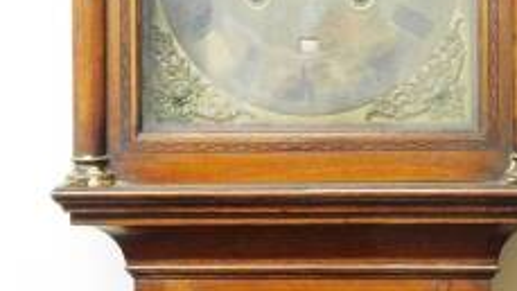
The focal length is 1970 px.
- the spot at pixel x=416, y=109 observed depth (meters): 1.67
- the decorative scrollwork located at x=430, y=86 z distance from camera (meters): 1.67
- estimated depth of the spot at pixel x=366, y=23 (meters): 1.67
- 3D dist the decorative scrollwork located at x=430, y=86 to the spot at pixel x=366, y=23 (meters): 0.08
